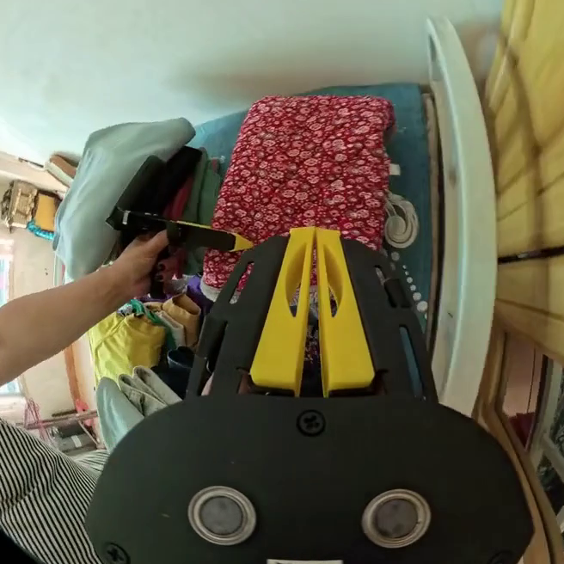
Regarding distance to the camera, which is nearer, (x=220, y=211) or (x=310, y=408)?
(x=310, y=408)

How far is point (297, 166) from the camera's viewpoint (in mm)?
407

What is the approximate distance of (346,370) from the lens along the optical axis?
0.07 m

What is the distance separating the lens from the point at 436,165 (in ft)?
1.23

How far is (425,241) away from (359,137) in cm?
23.4

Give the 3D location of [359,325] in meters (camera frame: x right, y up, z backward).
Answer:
(0.025, -0.015, -0.075)

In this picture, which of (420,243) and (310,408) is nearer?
(310,408)

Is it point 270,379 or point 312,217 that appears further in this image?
point 312,217

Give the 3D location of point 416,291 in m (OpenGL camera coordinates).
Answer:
(0.253, -0.025, -0.413)

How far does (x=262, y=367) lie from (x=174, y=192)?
62.0cm

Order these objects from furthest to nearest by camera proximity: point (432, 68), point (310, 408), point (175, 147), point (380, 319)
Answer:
1. point (175, 147)
2. point (432, 68)
3. point (380, 319)
4. point (310, 408)

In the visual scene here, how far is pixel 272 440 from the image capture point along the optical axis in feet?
0.16

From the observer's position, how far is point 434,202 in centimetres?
38.7

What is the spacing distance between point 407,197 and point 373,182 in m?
0.10

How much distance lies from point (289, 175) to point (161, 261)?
0.899ft

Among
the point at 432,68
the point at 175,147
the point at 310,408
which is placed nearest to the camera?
the point at 310,408

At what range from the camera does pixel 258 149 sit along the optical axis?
0.43 m

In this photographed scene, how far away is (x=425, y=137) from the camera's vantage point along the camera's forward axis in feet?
1.21

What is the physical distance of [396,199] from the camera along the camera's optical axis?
16.23 inches

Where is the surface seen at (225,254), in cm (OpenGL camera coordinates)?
(-11.4, 5.4, -47.8)

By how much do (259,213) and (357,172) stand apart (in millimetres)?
199

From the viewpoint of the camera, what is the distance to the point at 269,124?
16.31 inches
